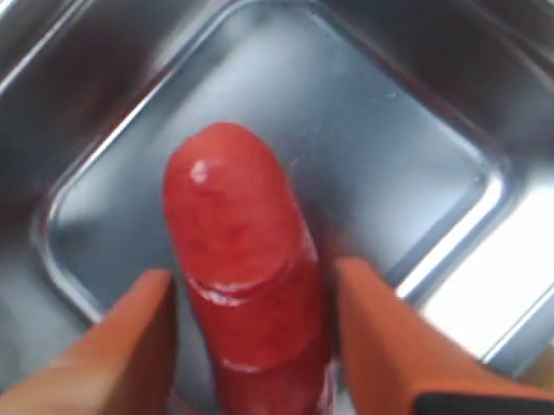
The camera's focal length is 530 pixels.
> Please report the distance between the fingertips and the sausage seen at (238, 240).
29 mm
